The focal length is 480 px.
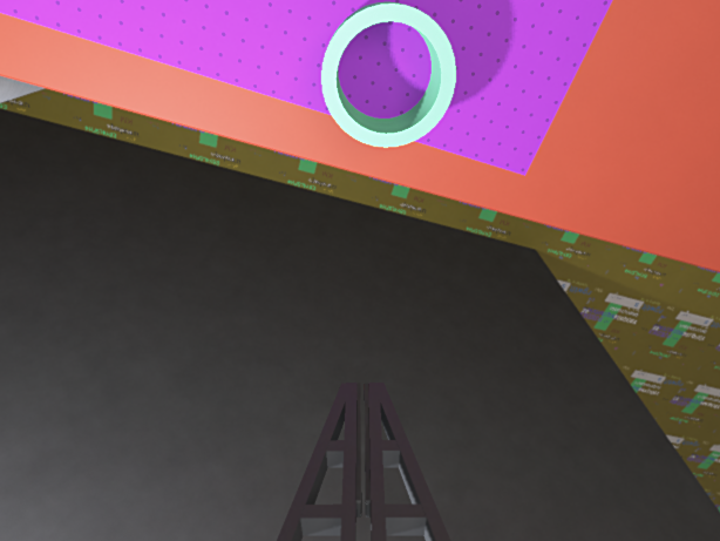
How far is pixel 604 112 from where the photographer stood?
15.97 inches

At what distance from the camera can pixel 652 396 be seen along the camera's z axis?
167.8cm

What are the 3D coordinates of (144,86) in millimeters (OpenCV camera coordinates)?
(-176, -150, 390)

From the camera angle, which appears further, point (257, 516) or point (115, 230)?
point (115, 230)

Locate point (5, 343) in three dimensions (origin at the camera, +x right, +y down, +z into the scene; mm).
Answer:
(-433, 89, 582)

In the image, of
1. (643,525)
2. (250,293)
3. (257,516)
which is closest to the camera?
(257,516)

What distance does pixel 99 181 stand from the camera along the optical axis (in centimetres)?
98.8

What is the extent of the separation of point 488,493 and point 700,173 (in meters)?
0.428

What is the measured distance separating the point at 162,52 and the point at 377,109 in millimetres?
176

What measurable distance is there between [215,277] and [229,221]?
0.217 metres

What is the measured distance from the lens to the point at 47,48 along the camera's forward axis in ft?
1.232

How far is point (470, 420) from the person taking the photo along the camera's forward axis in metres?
0.696

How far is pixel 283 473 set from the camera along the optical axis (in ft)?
1.764

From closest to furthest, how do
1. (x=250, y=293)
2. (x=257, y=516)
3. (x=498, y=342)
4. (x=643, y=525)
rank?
(x=257, y=516) < (x=643, y=525) < (x=250, y=293) < (x=498, y=342)

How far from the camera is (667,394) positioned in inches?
65.98

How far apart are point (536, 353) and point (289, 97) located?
706mm

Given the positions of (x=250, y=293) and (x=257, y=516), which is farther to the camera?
(x=250, y=293)

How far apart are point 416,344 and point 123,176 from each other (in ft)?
2.388

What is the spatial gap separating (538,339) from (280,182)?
0.743 meters

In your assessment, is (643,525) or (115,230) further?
(115,230)

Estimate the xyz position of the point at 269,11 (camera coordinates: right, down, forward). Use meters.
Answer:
(-0.069, -0.197, 0.364)

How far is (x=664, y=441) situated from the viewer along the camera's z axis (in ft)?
2.566

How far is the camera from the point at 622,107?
404mm
